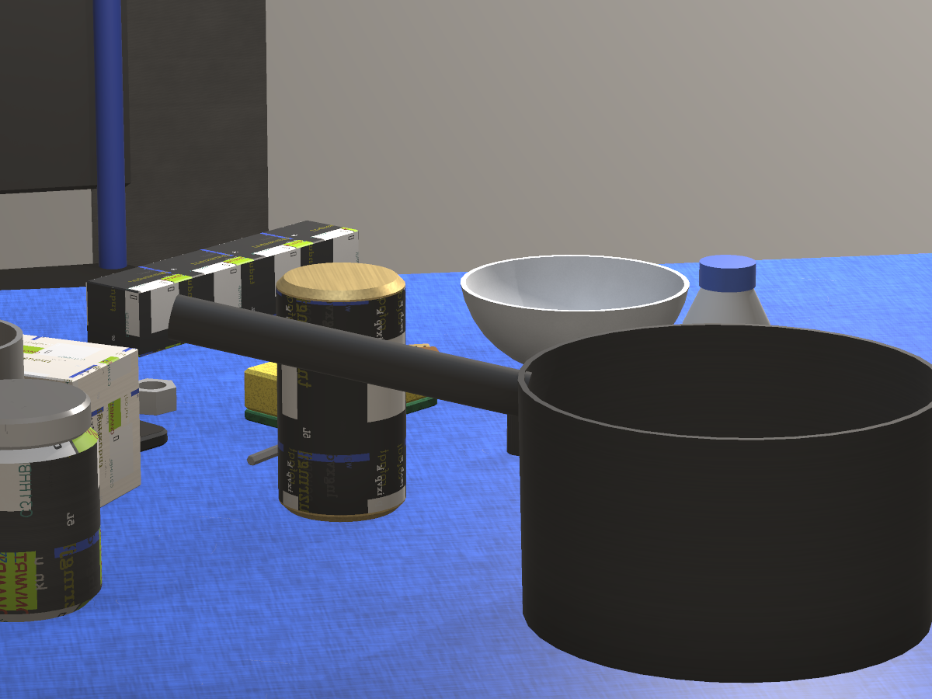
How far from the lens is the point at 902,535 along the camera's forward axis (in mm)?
1690

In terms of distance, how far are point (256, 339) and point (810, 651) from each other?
30.0 cm

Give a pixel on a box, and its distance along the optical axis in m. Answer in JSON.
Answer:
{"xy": [210, 276], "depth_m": 2.238}

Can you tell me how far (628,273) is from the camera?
2235 mm

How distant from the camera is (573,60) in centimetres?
482.4

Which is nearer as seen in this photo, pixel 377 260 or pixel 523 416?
pixel 523 416

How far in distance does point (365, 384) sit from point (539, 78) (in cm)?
300.4

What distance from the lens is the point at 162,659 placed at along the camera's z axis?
1702 mm

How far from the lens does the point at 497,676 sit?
1.68 m

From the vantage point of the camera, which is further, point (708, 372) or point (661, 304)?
point (661, 304)

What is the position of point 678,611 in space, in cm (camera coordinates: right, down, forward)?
(9.5, 11.8, 166.9)

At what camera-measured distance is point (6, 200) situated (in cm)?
534.2

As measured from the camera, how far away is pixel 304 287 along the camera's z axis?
6.142 feet

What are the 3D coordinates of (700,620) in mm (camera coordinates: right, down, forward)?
(105, 121, 1668)

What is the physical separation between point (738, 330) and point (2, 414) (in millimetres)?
366

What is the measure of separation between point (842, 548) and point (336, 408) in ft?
1.05

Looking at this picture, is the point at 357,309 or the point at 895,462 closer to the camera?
the point at 895,462

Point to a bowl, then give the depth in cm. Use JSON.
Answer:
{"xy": [568, 290], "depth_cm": 224.3}

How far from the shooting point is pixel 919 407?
177.1cm
